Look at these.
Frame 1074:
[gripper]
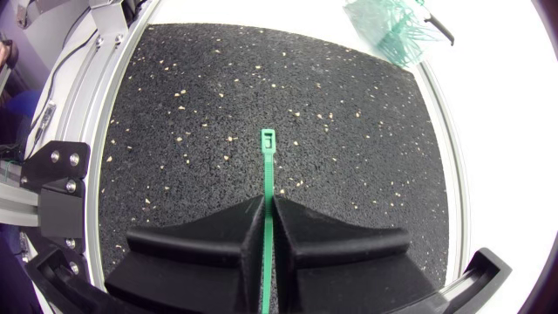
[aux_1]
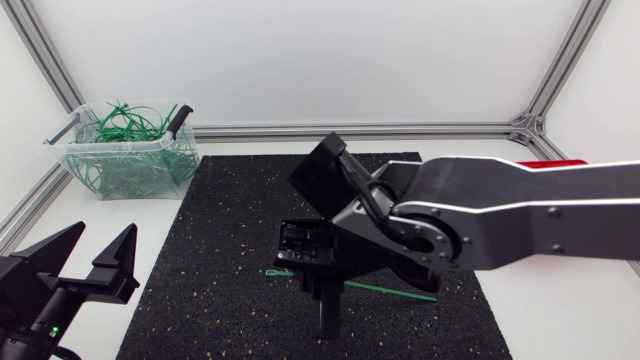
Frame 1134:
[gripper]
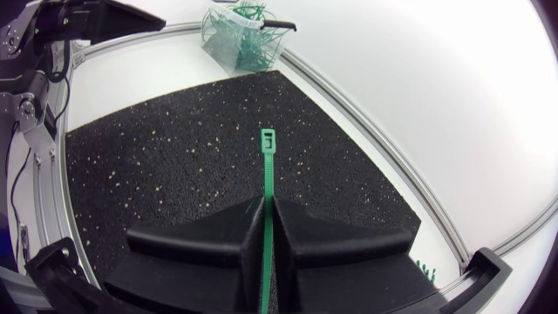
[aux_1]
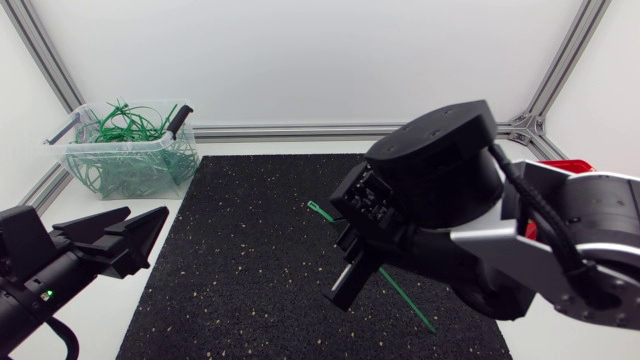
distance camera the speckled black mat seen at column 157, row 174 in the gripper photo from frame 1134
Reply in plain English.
The camera sees the speckled black mat seen at column 157, row 174 in the gripper photo from frame 1134 at a depth of 10.6 inches.
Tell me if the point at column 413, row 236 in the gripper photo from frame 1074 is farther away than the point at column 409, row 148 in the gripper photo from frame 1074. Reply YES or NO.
NO
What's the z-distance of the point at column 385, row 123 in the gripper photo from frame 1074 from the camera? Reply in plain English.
Relative to the camera, the point at column 385, row 123 in the gripper photo from frame 1074 sits at a depth of 11.4 inches.
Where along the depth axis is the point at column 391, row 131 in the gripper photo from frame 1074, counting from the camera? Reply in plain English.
The camera sees the point at column 391, row 131 in the gripper photo from frame 1074 at a depth of 11.4 inches.
